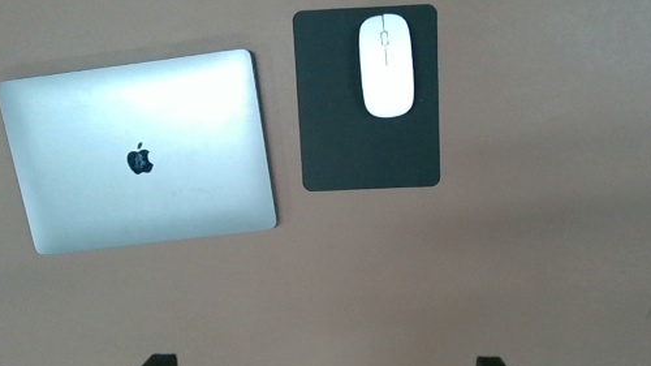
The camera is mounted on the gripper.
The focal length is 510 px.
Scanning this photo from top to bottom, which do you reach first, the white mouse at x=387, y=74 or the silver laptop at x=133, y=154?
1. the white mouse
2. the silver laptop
1
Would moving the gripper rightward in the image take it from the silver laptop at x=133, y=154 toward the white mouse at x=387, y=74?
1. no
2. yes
2
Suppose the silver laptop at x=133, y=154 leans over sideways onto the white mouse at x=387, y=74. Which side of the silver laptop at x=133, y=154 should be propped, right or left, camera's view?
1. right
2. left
1
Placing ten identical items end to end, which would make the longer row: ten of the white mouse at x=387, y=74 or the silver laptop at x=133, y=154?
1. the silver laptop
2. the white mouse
1
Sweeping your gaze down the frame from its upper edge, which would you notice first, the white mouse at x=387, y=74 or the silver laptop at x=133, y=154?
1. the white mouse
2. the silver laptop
1
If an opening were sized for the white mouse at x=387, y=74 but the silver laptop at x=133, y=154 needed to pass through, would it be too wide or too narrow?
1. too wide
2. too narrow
2
